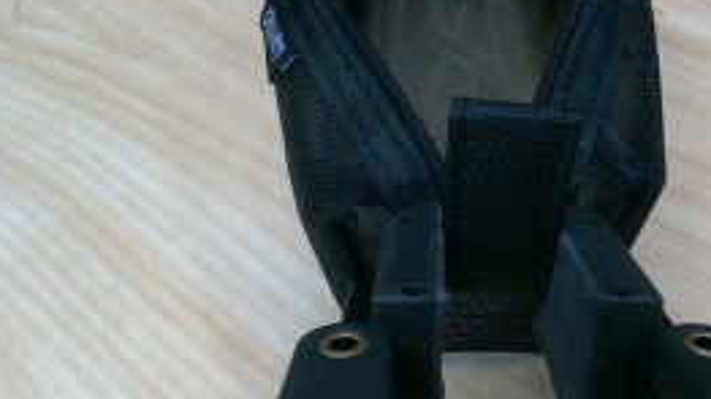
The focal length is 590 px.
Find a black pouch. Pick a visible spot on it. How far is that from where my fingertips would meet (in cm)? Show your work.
Where the fingertips would meet: pixel (479, 261), depth ≈ 11.2 cm
Black pouch: pixel (465, 63), depth ≈ 21.9 cm
Forward = object depth - fingertip depth = 21.9 - 11.2 = 10.7 cm
Right of the fingertips ≈ 0.3 cm
Down from the fingertips ≈ -6.7 cm
Distance = sqrt(forward^2 + right^2 + down^2) = sqrt(10.7^2 + 0.3^2 + (-6.7)^2) = 12.6 cm
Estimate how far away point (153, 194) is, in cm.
18.6
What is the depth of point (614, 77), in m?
0.106
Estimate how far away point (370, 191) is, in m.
0.102
